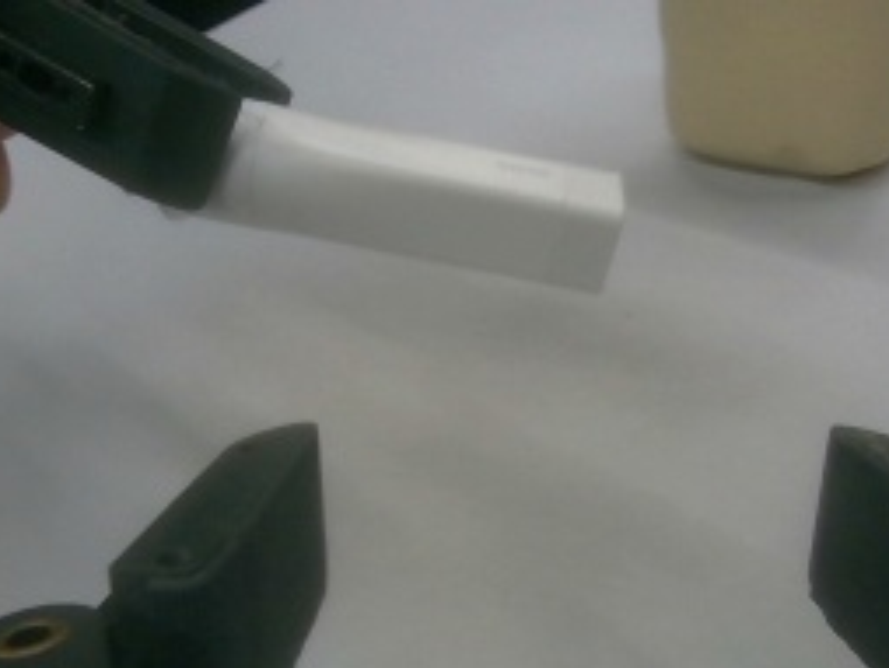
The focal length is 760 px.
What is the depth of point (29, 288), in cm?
32.3
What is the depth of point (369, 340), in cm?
25.5
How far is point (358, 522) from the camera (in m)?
0.205
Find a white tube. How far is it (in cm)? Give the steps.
Pixel: (432, 201)
Opposite edges: (229, 159), (617, 236)
Apparent size = √((617 − 229)² + (236 − 159)²) = 396 px
Physical size ≈ 7.5 cm
Depth = focal length × physical size / apparent size = 760 × 7.5 / 396 = 14.4 cm
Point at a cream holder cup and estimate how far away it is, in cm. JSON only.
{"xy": [803, 78], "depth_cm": 23.4}
